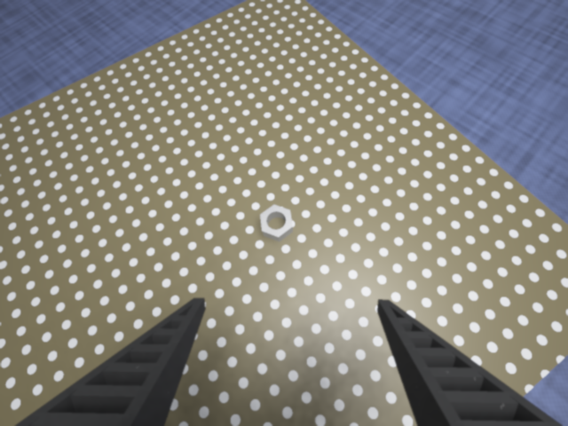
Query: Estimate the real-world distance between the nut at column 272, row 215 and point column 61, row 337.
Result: 14.5 cm.
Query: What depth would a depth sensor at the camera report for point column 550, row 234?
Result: 18.4 cm.
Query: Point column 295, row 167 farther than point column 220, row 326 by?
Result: 3.9 cm.
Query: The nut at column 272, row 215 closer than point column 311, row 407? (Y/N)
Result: N.
